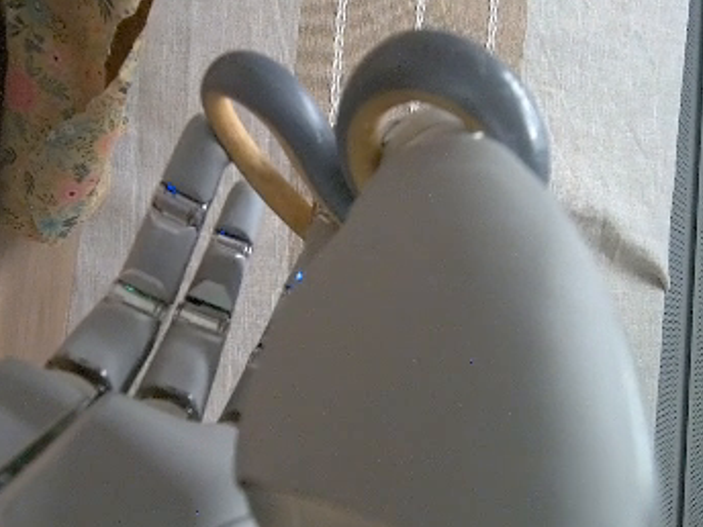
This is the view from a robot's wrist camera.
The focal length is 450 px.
1. which one is more distant the paper at (64, 74) or point (663, 256)
Options: point (663, 256) | the paper at (64, 74)
point (663, 256)
2. How much distance separates the camera from point (689, 468)?
Options: 232.0 cm | 129.1 cm
129.1 cm
3. Where along the depth axis is point (636, 246), counting from the camera?
Options: 45.4 cm | 71.0 cm
71.0 cm
4. How far into the scene is point (52, 219), counting from the camera?
Options: 31.0 cm | 153.6 cm | 90.1 cm | 52.9 cm
31.0 cm
5. Estimate how far from the lens point (186, 9) is.
Options: 145.3 cm | 231.6 cm | 57.2 cm | 91.1 cm
57.2 cm
6. How far is the paper at (64, 74) to point (654, 164)?
Options: 155.2 cm | 306.5 cm | 78.6 cm
78.6 cm
